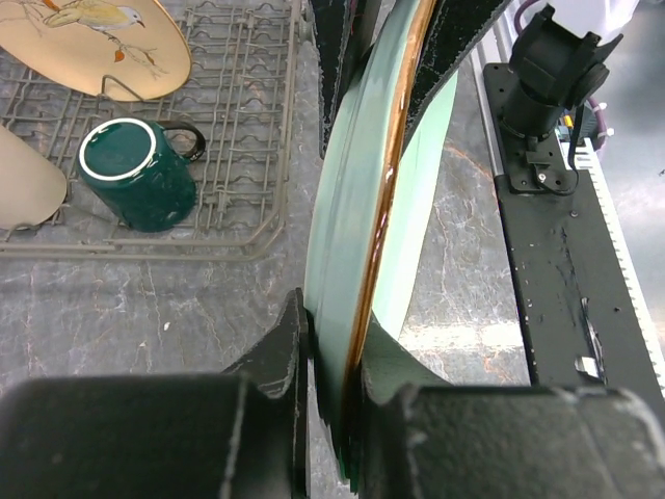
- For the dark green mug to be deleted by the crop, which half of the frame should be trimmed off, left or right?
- Left.
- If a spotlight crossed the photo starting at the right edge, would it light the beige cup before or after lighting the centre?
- After.
